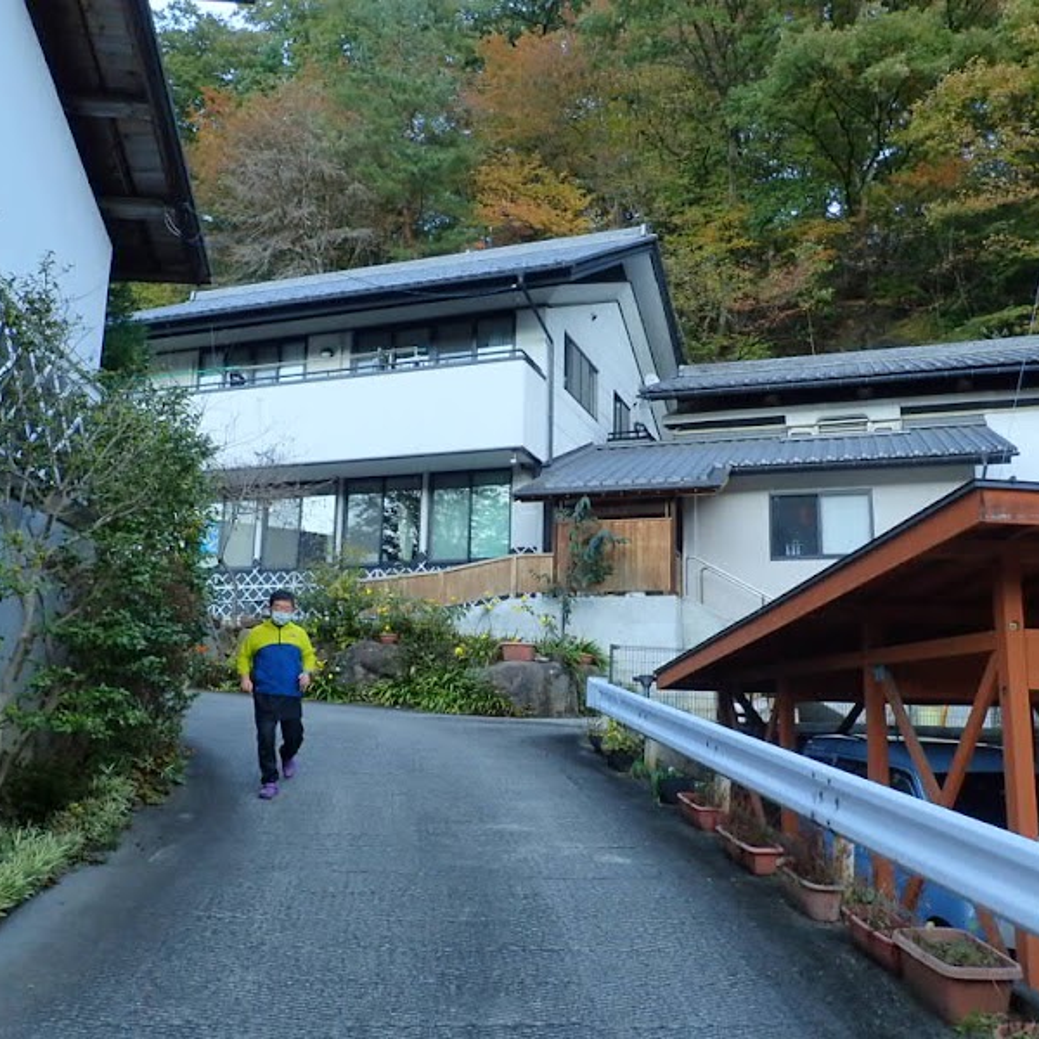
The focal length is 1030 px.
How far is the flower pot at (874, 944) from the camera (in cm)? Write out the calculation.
Edges: (845, 910), (898, 972)
Physical span ~ 38.3 cm
Span in pixels = sqrt((898 - 845)**2 + (972 - 910)**2) = 82 px
Distance = focal length * physical span / span in pixels = 1030 * 38.3 / 82 = 481.1 cm
